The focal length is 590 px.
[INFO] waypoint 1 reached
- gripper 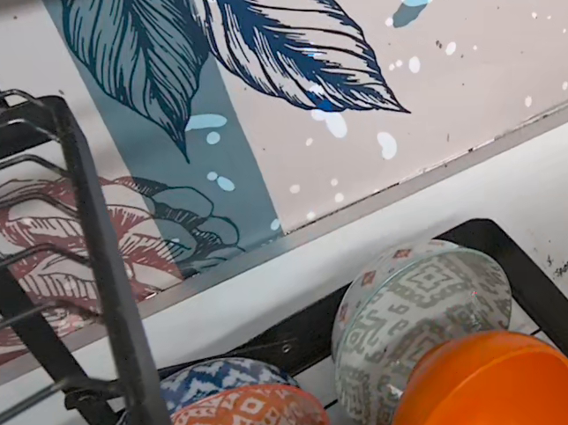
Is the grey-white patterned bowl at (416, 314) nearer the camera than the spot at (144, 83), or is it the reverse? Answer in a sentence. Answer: It looks like the grey-white patterned bowl at (416, 314) is nearer.
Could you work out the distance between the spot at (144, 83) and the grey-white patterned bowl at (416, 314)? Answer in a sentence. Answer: I'd say 259 millimetres.
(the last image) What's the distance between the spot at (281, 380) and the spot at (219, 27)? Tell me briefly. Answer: approx 250 millimetres
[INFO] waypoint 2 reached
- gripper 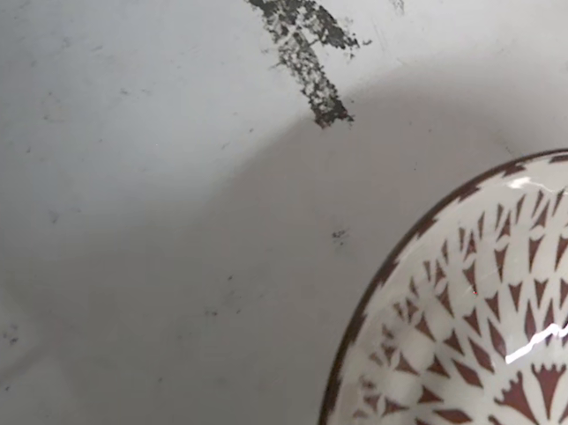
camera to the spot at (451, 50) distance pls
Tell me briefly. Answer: Looks like 182 millimetres.
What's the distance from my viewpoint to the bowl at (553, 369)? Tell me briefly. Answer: 148 millimetres, roughly.
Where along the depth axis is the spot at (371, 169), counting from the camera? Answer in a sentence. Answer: It's about 177 millimetres away.
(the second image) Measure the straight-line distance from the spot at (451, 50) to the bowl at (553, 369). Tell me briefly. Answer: Looks like 96 millimetres.
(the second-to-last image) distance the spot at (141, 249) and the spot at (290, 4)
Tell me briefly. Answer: 221 millimetres
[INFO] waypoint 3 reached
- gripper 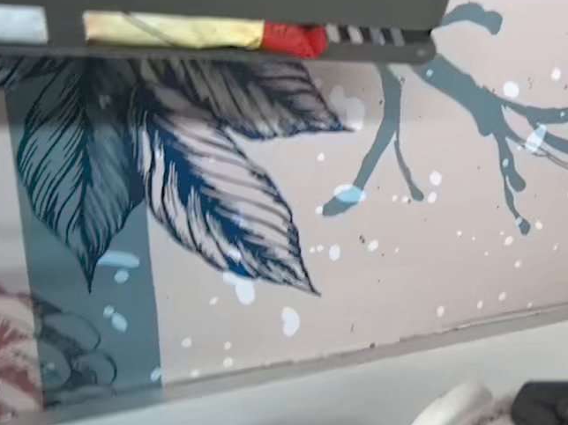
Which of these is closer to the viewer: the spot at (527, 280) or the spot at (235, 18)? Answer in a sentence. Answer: It's the spot at (235, 18).
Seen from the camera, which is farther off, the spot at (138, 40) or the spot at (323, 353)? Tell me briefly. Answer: The spot at (323, 353).
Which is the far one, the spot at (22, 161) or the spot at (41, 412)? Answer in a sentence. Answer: The more distant is the spot at (41, 412).
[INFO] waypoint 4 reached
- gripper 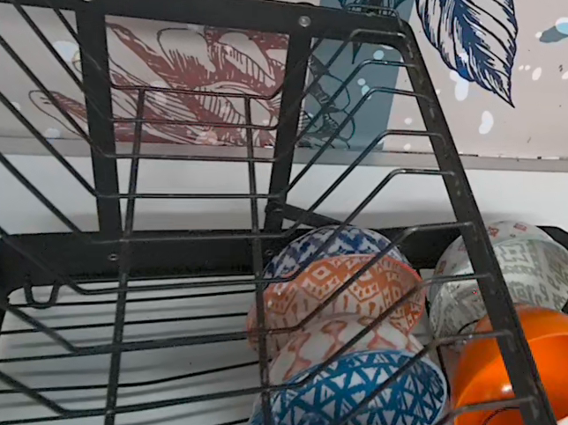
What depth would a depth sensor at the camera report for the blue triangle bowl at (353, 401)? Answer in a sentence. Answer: The camera is 349 millimetres from the blue triangle bowl at (353, 401).
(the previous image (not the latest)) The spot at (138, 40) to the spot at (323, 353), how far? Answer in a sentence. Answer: My estimate is 399 millimetres.
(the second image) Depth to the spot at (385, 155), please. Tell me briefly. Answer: Depth: 178 millimetres.
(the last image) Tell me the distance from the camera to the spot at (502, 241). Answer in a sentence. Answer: It's 416 millimetres away.
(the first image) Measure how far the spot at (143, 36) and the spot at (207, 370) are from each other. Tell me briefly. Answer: Straight line: 232 millimetres.
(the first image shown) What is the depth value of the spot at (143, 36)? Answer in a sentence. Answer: The depth is 456 millimetres.
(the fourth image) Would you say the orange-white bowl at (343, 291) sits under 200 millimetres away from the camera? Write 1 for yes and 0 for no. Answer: 0
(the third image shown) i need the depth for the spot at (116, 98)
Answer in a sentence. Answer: I'd say 511 millimetres.
